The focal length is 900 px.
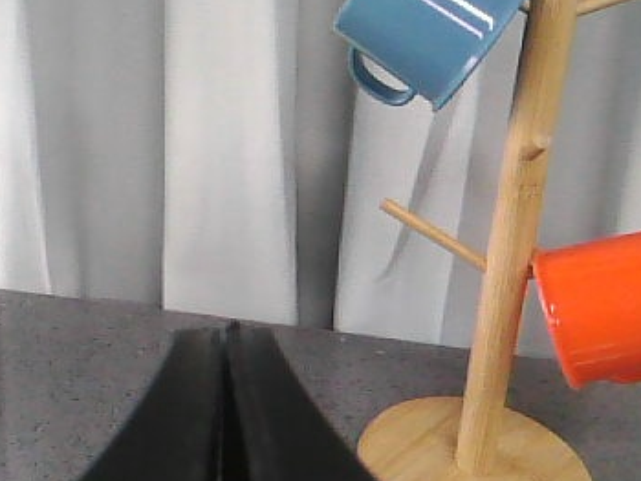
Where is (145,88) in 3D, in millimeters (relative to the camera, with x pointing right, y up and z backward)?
(-127, 111, -643)

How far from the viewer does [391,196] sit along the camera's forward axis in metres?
0.62

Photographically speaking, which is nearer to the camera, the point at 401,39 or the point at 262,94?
the point at 401,39

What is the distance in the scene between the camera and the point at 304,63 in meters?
0.62

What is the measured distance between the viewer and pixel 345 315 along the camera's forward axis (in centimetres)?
68.3

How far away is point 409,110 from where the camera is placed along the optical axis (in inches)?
23.41

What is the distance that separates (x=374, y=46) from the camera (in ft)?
1.41

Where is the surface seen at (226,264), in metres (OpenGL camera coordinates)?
(-0.070, -0.018, -0.674)

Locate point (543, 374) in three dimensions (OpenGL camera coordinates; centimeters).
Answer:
(15.1, -9.1, -65.5)

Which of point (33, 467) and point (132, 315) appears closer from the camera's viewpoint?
point (33, 467)

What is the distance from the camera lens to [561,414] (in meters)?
0.62

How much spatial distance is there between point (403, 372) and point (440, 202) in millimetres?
120

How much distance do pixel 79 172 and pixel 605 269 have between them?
0.39 m

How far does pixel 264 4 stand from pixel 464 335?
28.0cm

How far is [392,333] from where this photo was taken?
0.68 metres

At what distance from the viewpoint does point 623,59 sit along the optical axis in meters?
0.59

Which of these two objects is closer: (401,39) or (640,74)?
(401,39)

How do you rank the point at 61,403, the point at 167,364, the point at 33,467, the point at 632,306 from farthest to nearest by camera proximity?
the point at 61,403 → the point at 33,467 → the point at 632,306 → the point at 167,364

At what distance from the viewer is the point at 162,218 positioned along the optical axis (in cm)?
68.8

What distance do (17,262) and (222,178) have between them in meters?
0.19

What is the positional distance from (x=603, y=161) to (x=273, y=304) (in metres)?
0.25

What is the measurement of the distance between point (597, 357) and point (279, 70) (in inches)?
10.39

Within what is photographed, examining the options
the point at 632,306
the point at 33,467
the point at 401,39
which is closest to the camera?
the point at 401,39
